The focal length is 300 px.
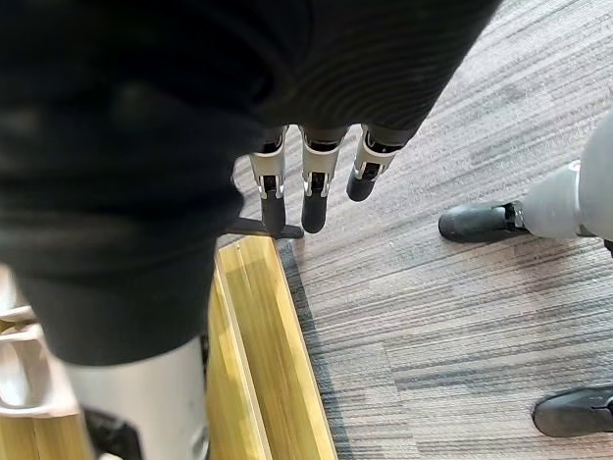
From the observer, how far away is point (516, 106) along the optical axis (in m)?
0.496

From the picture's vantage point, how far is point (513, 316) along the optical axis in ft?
1.599

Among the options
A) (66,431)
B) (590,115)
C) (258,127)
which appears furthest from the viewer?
(590,115)

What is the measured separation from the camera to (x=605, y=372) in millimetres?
428

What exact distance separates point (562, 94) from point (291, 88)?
58.7 cm

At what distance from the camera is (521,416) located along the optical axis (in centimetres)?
47.5

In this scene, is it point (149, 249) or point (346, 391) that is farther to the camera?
point (346, 391)

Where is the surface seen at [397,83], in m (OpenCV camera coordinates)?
(0.021, -0.034, 0.071)

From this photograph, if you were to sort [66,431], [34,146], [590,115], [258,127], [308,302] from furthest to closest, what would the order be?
[308,302] → [590,115] → [66,431] → [258,127] → [34,146]

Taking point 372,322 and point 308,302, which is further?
point 308,302

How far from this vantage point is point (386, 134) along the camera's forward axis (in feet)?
0.347

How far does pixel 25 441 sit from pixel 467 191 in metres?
0.740

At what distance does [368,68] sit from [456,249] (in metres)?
0.534

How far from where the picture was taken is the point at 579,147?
17.93 inches

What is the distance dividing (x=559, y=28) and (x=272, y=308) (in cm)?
66.5

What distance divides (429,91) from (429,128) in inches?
21.11

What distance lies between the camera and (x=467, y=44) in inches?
2.59

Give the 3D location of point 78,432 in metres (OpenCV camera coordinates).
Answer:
(-0.254, 0.226, 0.309)

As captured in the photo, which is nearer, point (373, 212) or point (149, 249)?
point (149, 249)

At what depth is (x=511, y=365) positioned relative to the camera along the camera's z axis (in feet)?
1.591

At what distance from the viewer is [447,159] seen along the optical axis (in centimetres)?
54.1

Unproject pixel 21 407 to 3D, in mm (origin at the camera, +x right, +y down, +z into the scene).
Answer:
(-292, 182, 280)

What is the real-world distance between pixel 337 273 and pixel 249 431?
13.06 inches
